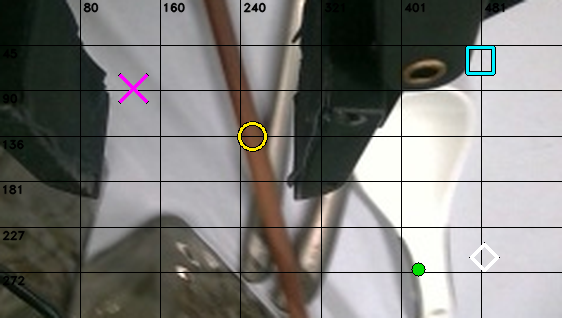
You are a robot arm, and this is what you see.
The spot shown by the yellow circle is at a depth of 17.0 centimeters.
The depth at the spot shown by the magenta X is 16.5 centimeters.
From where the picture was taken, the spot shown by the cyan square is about 18.1 centimeters away.
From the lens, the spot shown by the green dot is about 20.9 centimeters away.
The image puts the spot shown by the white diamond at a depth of 22.9 centimeters.
